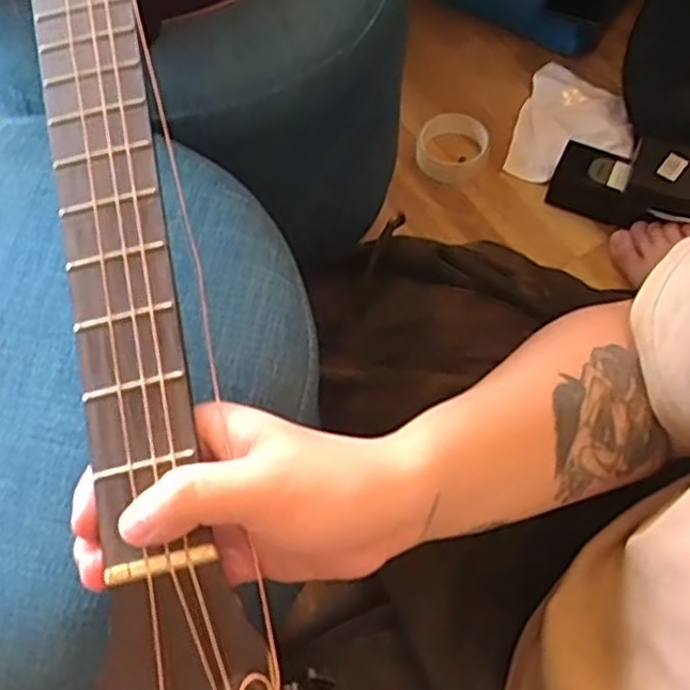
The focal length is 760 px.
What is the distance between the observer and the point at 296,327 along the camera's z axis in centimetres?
42.0

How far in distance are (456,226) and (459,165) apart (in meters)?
0.074

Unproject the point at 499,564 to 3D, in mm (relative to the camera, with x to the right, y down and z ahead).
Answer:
(109, 154, 551)

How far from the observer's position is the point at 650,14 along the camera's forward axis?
0.896m

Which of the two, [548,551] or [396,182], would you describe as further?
[396,182]

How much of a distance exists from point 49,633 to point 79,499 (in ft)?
0.252

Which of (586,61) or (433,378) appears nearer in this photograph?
(433,378)

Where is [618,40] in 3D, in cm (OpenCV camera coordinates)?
(34.8, -38.8, 95.3)

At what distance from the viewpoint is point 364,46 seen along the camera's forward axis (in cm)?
53.4

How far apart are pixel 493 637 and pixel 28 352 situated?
0.356m

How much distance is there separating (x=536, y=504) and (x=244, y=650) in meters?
0.186

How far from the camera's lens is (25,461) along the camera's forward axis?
368 mm

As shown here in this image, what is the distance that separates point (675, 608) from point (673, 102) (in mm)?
581

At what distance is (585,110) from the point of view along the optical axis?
0.898 metres

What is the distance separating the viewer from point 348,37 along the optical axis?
52.0cm

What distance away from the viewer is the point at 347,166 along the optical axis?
612mm

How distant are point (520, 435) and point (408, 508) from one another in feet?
0.291

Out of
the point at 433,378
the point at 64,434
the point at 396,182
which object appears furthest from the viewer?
the point at 396,182

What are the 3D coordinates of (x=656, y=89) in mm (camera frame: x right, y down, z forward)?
(321, -265, 779)

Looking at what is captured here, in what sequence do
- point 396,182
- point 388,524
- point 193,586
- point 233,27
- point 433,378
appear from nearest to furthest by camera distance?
point 193,586 < point 388,524 < point 233,27 < point 433,378 < point 396,182

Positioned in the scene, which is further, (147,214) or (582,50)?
(582,50)

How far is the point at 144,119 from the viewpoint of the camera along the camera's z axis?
37.0 cm

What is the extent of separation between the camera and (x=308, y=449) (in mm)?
319
